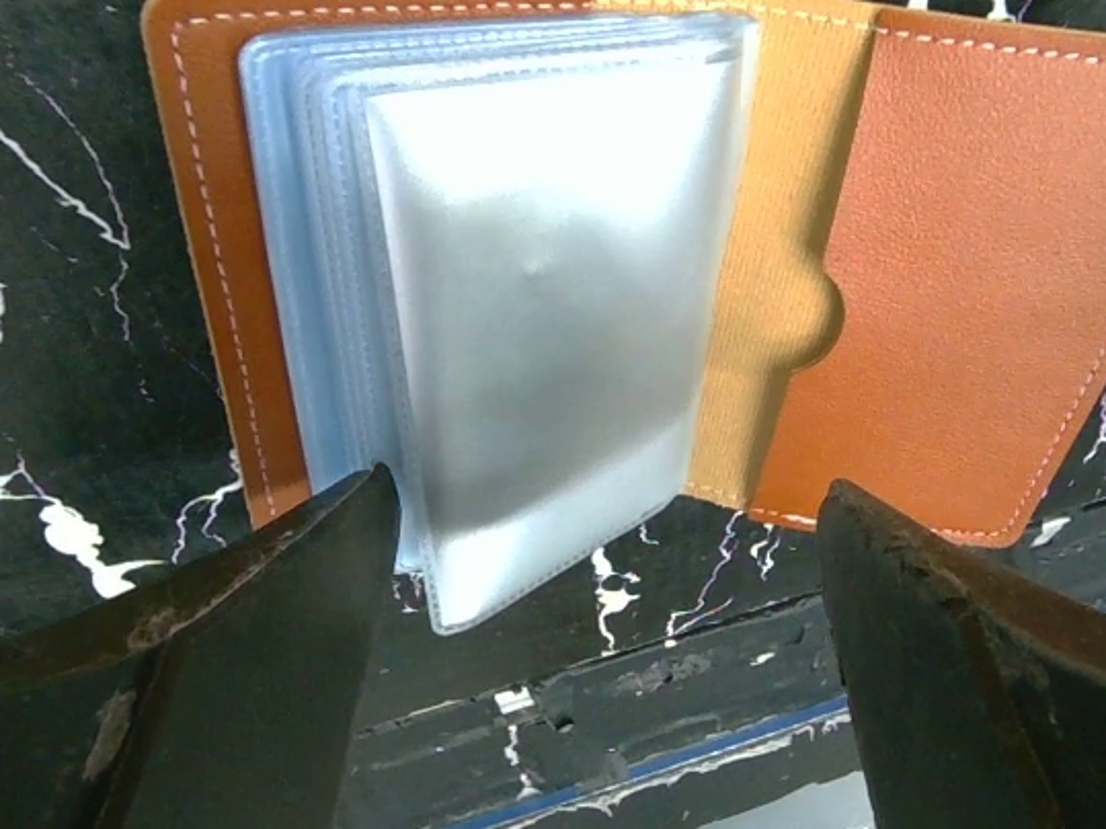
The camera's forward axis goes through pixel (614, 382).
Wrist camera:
The camera defines the axes x right, y up, z backward. What's the position of the small brown leather bifold wallet relative to it in inches?
(2.1, 1.3, -5.5)
